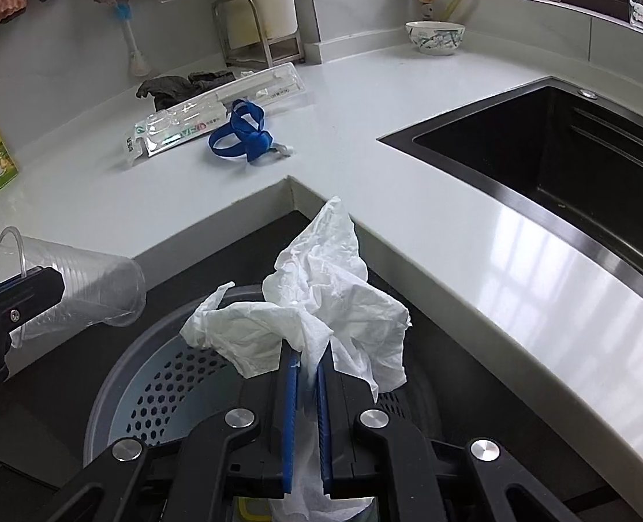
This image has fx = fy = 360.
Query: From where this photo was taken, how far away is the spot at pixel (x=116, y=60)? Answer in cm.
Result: 58.0
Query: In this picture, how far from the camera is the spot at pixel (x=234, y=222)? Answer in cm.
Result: 29.1
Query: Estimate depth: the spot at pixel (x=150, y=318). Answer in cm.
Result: 29.2
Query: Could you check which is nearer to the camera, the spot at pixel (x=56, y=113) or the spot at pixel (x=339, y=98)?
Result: spot at pixel (x=339, y=98)
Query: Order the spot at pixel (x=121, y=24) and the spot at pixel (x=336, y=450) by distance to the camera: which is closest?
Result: spot at pixel (x=336, y=450)
